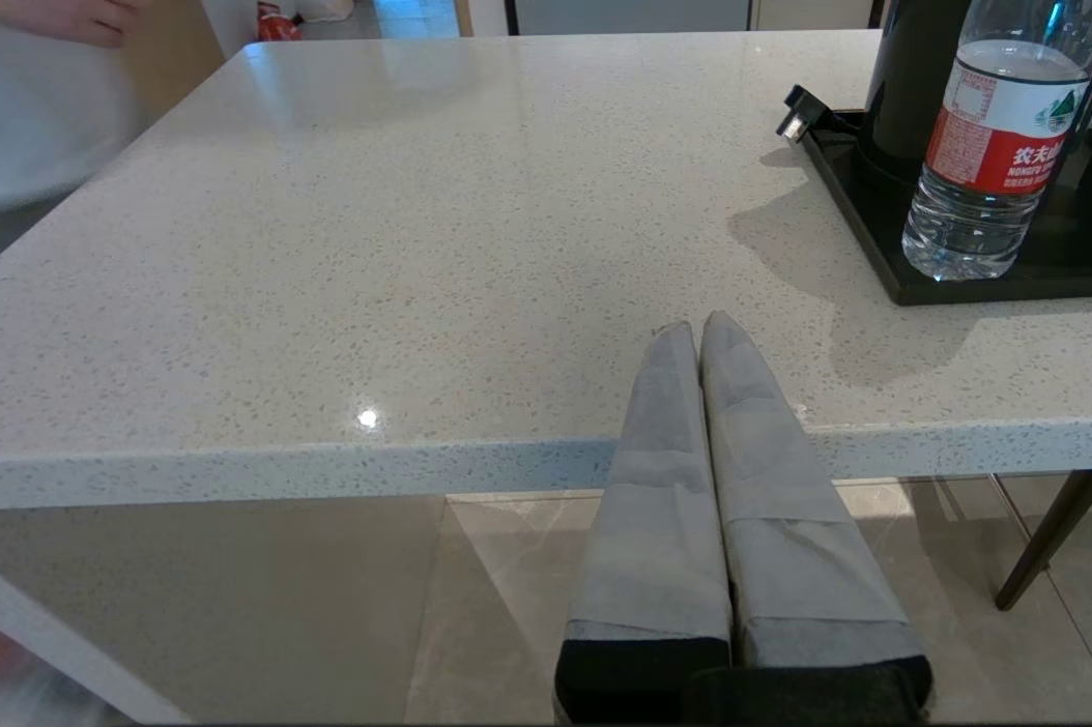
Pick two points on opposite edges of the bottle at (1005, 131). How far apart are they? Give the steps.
Physical span ≈ 6.1 cm
Edge pixels: (941, 109), (1060, 151)
Span in the image = √((1060 − 941)² + (151 − 109)²) = 126 px
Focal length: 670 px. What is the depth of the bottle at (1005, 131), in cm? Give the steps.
Depth = focal length × physical span / span in the image = 670 × 6.1 / 126 = 32.4 cm
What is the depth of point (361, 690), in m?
0.887
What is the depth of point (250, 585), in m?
0.636
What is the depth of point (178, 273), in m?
0.404
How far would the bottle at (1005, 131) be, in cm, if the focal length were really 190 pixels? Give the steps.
Depth = focal length × physical span / span in the image = 190 × 6.1 / 126 = 9.2 cm
